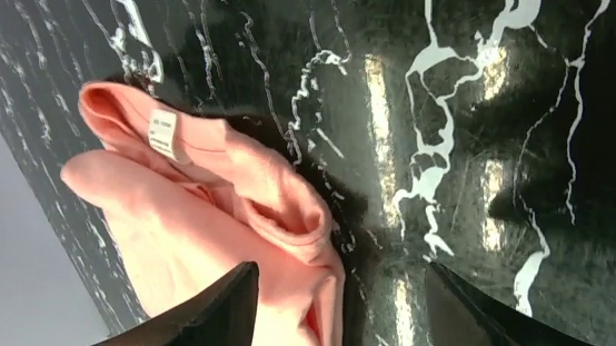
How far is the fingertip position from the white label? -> ~6.8 inches.
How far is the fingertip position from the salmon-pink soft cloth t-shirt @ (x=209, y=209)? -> ~4.9 inches.
